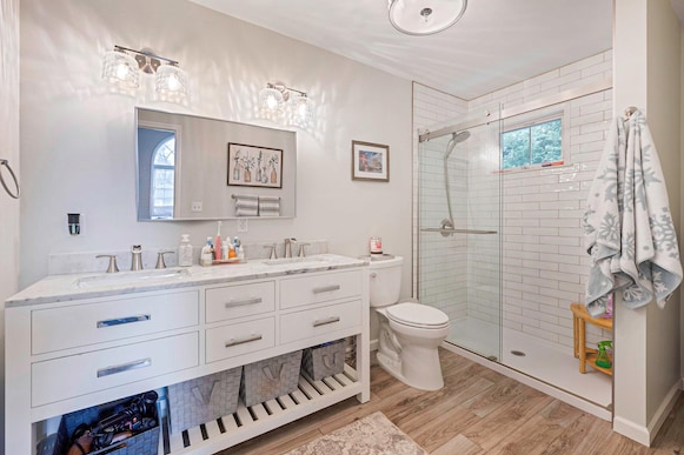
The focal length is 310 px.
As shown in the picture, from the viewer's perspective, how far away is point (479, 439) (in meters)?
1.65

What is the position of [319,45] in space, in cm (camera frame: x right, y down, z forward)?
(-16, -139, 232)

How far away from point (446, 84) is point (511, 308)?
7.57 feet

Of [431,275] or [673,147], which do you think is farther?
[431,275]

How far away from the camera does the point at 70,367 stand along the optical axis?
47.2 inches

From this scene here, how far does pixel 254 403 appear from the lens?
176 centimetres

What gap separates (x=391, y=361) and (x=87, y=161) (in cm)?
234

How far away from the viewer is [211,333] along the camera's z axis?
1.47m

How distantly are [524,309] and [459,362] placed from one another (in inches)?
36.2

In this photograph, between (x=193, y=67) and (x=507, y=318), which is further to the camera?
(x=507, y=318)

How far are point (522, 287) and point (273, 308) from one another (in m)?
2.45

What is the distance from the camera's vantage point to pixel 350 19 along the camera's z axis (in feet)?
6.57

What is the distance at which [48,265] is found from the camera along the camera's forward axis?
1577mm

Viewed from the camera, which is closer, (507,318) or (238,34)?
(238,34)

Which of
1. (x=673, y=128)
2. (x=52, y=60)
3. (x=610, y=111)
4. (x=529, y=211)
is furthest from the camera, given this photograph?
(x=529, y=211)

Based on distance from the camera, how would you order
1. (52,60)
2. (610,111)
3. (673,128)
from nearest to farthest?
(52,60)
(673,128)
(610,111)

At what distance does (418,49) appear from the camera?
2.36 meters

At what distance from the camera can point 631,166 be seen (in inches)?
59.2

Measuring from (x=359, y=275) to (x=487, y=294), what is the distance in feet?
4.74

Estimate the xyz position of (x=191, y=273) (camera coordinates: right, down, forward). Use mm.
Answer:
(-770, 234, 1613)

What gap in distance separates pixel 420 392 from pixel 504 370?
2.37ft

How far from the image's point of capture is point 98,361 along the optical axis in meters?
1.24

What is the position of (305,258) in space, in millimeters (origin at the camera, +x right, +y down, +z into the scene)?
(-253, 216, 2202)
